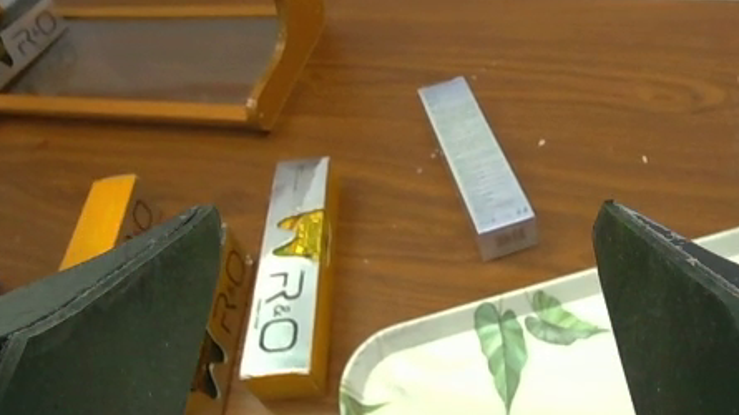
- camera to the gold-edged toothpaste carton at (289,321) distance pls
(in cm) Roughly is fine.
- Its depth is about 44 centimeters.
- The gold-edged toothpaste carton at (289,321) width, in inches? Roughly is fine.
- Around 2 inches across.
